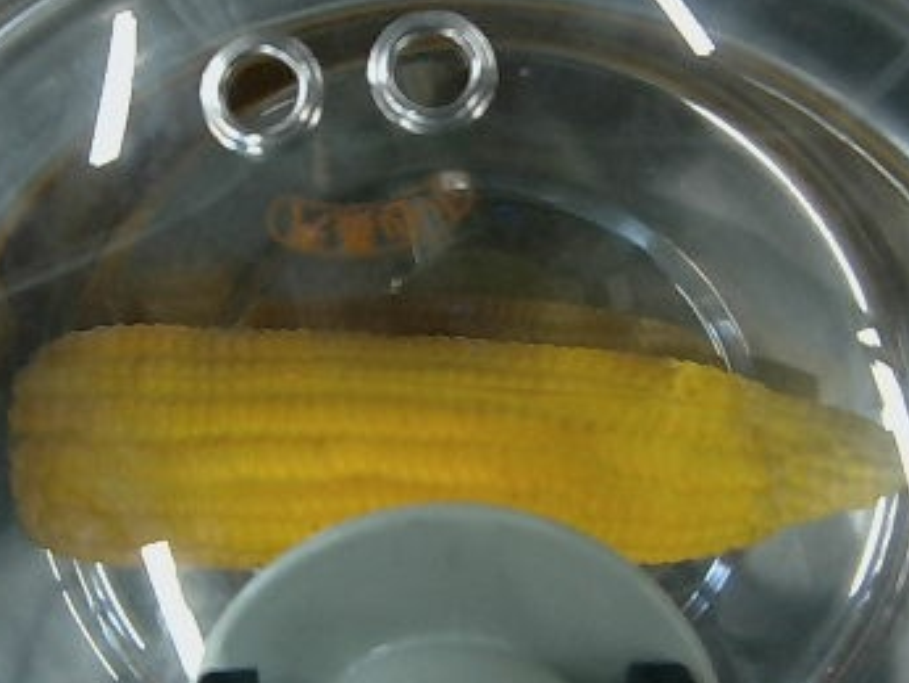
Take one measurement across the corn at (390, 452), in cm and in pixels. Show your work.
Actual size ≈ 17.1 cm
Endpoints: (13, 441), (895, 469)
Size in pixels = √((895 − 13)² + (469 − 441)²) = 882 px
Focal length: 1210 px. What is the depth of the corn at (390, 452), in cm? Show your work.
Depth = focal length × actual size / size in pixels = 1210 × 17.1 / 882 = 23.5 cm
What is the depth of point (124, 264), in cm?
23.4
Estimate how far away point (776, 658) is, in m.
0.25
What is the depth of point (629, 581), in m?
0.16
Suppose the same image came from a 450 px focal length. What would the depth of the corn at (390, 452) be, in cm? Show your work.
Depth = focal length × actual size / size in pixels = 450 × 17.1 / 882 = 8.7 cm
